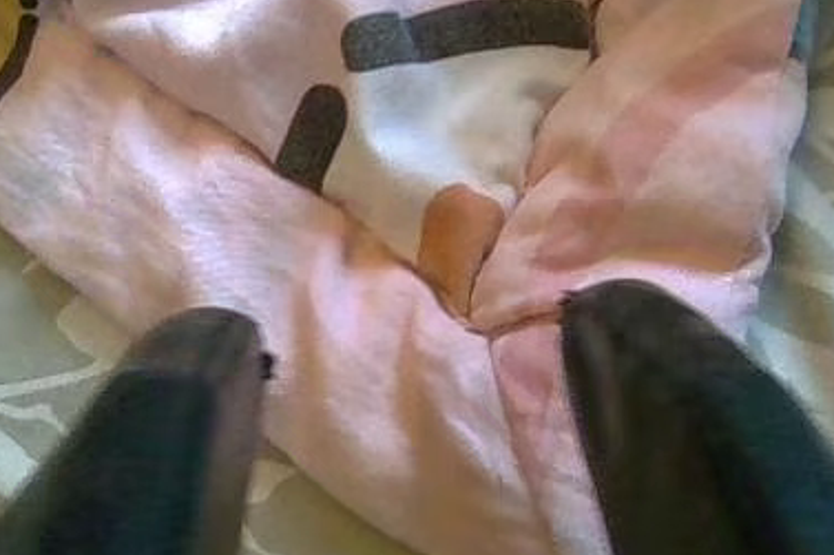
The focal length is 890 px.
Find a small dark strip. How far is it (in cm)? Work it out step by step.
Position in the image: (379, 40)
Opposite edges: (341, 43), (590, 19)
Size in pixels = sqrt((590 - 341)^2 + (43 - 19)^2) = 250 px
True size: about 5.0 cm
Distance = focal length * true size / size in pixels = 890 * 5.0 / 250 = 17.8 cm
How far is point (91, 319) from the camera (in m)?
0.186
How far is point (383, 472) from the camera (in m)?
0.160
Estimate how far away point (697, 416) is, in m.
0.073
